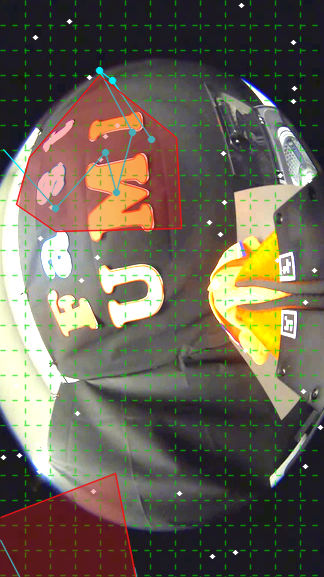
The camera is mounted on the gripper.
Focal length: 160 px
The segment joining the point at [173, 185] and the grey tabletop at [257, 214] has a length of 506 millimeters.
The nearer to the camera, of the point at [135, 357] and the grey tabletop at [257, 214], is the grey tabletop at [257, 214].
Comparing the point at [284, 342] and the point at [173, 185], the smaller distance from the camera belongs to the point at [284, 342].
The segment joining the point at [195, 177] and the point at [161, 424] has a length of 1149 millimeters.
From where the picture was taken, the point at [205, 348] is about 878 millimeters away.
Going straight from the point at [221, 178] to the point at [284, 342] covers 842 millimeters.
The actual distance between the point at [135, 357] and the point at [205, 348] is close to 464 millimeters.
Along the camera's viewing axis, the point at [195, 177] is 607 millimeters out.
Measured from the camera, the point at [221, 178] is 619 millimeters away.
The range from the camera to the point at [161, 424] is 555 millimeters.
